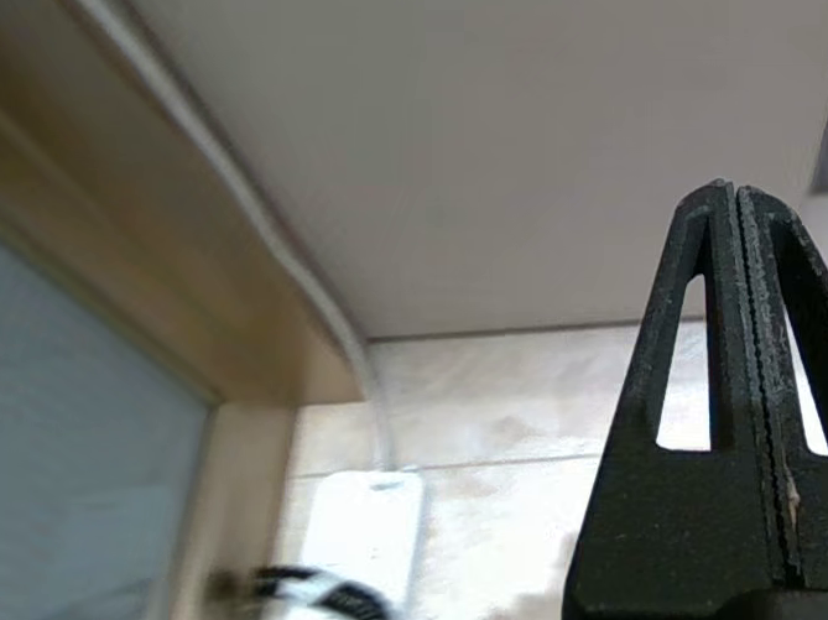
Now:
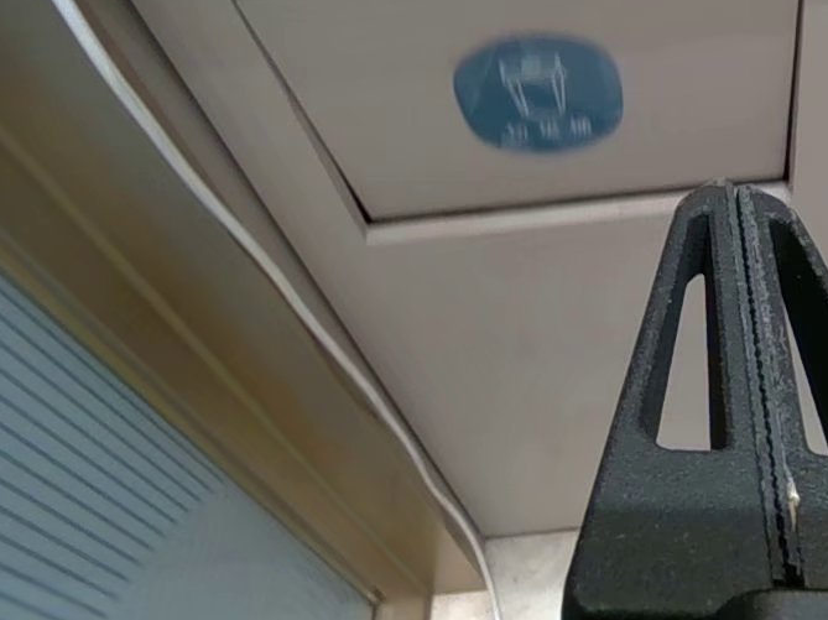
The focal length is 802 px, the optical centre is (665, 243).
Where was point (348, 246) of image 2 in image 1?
out of view
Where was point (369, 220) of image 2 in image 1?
out of view
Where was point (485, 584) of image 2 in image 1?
[367, 395]
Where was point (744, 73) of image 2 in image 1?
out of view
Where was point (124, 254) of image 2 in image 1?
out of view
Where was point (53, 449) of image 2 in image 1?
out of view
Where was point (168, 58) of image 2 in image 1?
out of view
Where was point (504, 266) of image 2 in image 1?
out of view
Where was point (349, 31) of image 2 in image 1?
out of view
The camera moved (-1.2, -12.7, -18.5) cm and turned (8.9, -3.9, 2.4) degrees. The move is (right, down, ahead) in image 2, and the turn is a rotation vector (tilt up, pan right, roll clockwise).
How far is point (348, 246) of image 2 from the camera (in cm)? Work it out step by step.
Same point in image 1: out of view, so can't triangulate
Depth by eye ≈ 53.6 cm
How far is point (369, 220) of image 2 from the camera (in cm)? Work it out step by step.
Same point in image 1: out of view, so can't triangulate
Depth by eye ≈ 54.6 cm
